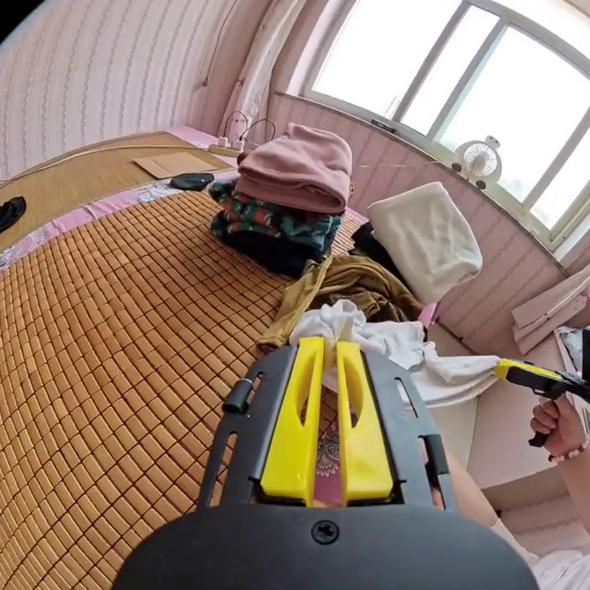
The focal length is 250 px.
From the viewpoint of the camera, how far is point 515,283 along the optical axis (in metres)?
1.221

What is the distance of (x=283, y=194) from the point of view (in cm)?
57.9

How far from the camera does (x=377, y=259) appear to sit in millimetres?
720

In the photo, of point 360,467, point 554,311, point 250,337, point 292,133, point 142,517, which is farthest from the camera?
point 554,311

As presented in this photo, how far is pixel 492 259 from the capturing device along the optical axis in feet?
4.201

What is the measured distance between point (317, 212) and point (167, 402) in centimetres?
54.2

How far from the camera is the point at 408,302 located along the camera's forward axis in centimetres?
58.9

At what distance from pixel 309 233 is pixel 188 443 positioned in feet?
1.871

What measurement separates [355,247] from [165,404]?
69.2cm

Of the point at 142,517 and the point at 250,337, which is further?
the point at 250,337

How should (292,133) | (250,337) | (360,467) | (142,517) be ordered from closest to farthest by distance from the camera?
1. (360,467)
2. (142,517)
3. (250,337)
4. (292,133)

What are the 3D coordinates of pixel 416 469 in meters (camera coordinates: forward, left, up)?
(0.053, -0.033, -0.049)

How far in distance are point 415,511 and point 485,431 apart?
1.641 m

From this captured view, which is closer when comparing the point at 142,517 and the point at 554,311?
the point at 142,517

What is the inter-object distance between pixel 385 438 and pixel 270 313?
52.6cm

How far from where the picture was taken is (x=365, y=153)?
60.41 inches

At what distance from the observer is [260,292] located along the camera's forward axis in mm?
624

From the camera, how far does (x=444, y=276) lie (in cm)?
61.3

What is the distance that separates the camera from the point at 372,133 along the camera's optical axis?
144.5cm

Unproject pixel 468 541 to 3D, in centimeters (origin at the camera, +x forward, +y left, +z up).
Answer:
(2.7, -3.8, -5.4)

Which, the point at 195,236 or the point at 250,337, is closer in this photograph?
the point at 250,337

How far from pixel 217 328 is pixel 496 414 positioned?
157.3 centimetres

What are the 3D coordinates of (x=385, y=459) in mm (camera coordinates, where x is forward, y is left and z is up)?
(59, -26, -48)
